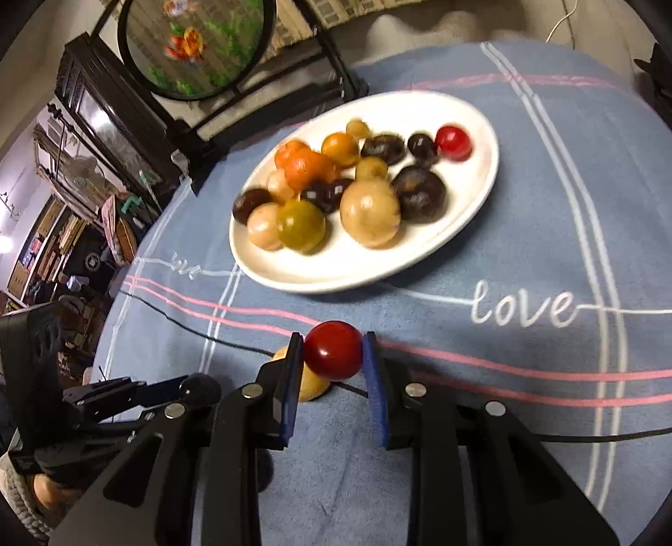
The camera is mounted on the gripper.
Prompt: Tell me which of point (165, 261) and point (354, 299) sits nearer to the lens. Answer in a sentence.
Response: That would be point (354, 299).

Prompt: Tell me which of point (382, 308) and point (314, 113) sits nearer to the lens. Answer in a sentence.
Response: That would be point (382, 308).

Prompt: Tell me which of point (356, 169) and point (484, 364) sits nearer to the lens. Answer in a sentence.
Response: That would be point (484, 364).

